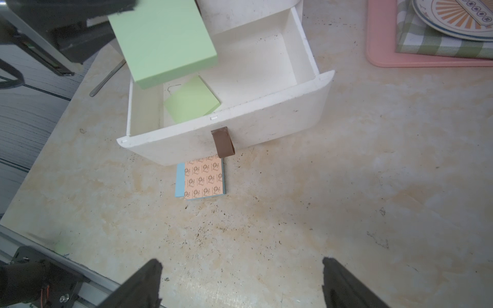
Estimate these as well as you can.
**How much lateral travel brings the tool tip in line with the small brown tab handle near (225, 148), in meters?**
Close to 0.024 m to the left.

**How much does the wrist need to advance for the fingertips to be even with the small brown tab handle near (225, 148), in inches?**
Looks like 5.2 in.

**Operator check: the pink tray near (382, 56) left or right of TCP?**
Right, I think.

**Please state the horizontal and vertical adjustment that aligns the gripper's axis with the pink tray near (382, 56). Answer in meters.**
Move 0.259 m to the right and 0.109 m up.

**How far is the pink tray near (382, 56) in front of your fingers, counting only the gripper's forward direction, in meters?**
Still 0.312 m.

